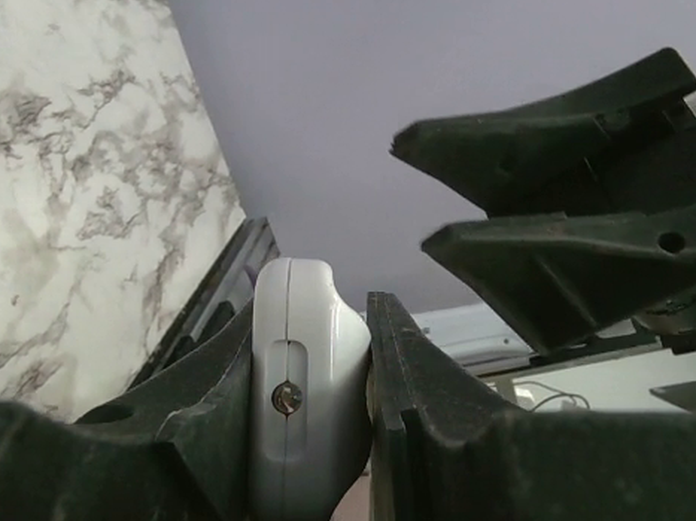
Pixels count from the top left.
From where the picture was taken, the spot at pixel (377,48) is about 68.0 centimeters away.
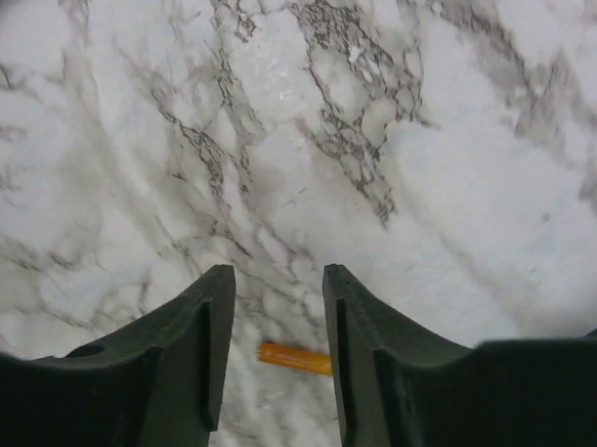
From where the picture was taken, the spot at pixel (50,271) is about 22.6 centimeters away.
